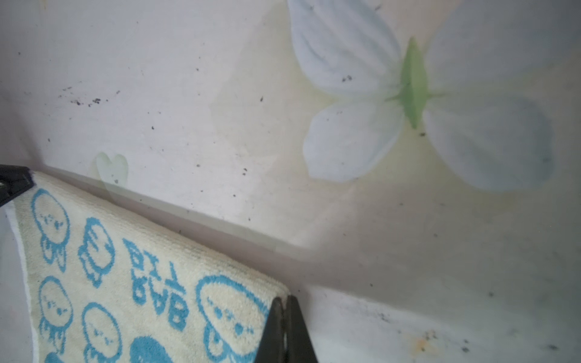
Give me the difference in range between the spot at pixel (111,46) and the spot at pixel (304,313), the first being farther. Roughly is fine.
The front-to-back separation from the spot at pixel (304,313) back to the spot at pixel (111,46) is 2 centimeters.
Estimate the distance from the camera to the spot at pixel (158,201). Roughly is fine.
The spot at pixel (158,201) sits 13 centimeters from the camera.
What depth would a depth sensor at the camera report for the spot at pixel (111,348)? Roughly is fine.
Along the camera's viewing axis, the spot at pixel (111,348) is 16 centimeters out.
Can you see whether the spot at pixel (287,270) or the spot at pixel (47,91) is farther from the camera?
Given the spot at pixel (287,270) and the spot at pixel (47,91), the farther one from the lens is the spot at pixel (47,91).
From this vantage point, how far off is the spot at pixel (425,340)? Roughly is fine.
The spot at pixel (425,340) has a depth from the camera of 9 centimeters.
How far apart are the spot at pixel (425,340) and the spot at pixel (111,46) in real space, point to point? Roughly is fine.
The segment joining the spot at pixel (425,340) and the spot at pixel (111,46) has a length of 23 centimeters.
